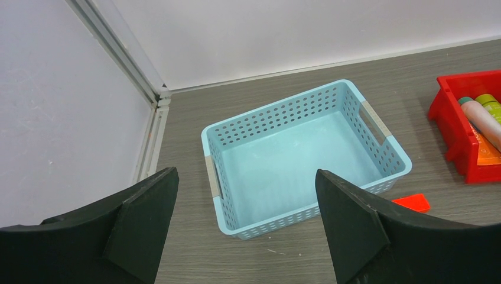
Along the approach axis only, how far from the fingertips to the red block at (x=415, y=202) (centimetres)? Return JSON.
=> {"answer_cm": 9.7}
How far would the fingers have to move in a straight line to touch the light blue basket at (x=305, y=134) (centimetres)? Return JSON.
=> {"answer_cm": 39.2}
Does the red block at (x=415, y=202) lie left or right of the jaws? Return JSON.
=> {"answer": "right"}
